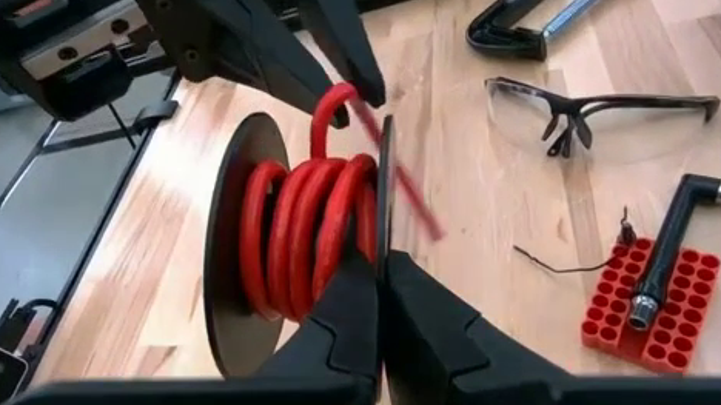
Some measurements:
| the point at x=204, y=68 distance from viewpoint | 18.3 cm |
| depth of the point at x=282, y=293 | 10.7 cm |
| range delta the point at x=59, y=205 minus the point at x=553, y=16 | 152.3 cm |
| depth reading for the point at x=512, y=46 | 40.9 cm |
